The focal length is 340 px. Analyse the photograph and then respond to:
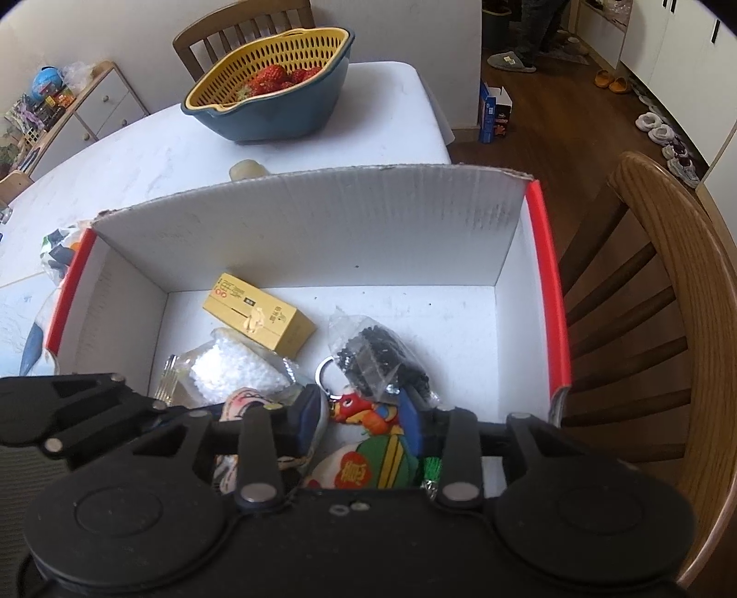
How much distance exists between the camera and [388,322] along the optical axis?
233 millimetres

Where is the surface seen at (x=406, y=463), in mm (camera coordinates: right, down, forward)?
(23, 78, 167)

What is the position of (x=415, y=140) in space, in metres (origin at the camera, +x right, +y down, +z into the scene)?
(0.052, -0.169, 0.301)

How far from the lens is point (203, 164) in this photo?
0.35 m

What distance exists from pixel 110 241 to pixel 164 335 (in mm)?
96

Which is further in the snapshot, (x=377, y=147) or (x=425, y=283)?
(x=377, y=147)

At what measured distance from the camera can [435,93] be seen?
107.8 cm

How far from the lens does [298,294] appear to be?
25.3 cm

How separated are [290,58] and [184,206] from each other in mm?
311

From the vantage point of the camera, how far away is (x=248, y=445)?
7.4 centimetres

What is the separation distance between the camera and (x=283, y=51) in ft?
1.09

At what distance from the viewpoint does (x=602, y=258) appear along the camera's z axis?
948 mm

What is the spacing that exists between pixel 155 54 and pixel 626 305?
6.014ft

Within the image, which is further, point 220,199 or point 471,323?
point 471,323

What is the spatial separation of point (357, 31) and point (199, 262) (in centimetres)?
107.4

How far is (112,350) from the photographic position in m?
0.21

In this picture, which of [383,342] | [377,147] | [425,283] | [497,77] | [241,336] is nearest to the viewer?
[383,342]

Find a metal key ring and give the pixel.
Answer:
[357, 407]
